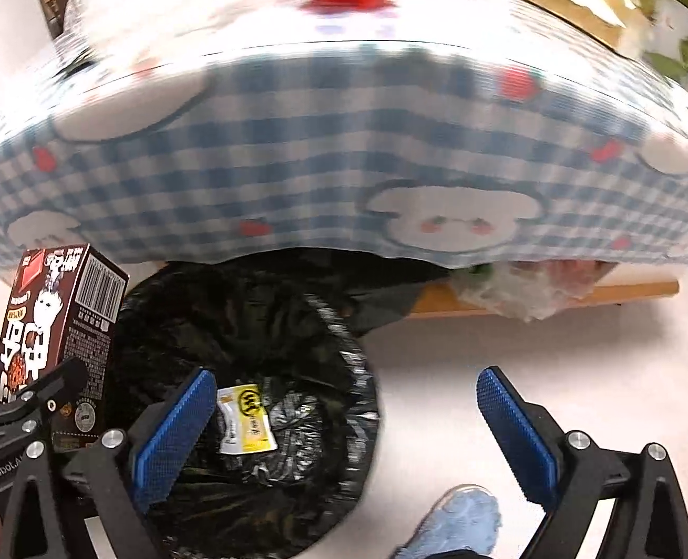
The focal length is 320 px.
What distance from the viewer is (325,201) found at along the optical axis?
7.78 inches

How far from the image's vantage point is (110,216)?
0.180m

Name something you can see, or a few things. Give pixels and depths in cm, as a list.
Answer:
- black-lined trash bin (271, 325): 34.1 cm
- blue checked cloth (341, 149): 15.7 cm

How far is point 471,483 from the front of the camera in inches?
16.44

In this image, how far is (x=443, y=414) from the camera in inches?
18.59

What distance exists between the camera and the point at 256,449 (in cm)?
36.7

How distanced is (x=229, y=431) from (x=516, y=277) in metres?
0.393

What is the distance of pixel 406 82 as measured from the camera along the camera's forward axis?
0.390 feet

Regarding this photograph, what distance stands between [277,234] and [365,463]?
176 millimetres

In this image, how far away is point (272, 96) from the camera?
0.400ft

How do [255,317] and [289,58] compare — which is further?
[255,317]

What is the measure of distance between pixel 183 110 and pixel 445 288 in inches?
12.79

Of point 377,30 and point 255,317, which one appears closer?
point 377,30

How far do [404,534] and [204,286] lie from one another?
1.497 feet

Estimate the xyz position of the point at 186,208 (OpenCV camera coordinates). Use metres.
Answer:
(-0.099, -0.045, 0.184)

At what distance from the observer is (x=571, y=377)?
0.487 m

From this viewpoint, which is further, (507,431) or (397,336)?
(397,336)

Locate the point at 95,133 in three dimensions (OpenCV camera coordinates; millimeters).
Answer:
(-130, -76, 120)
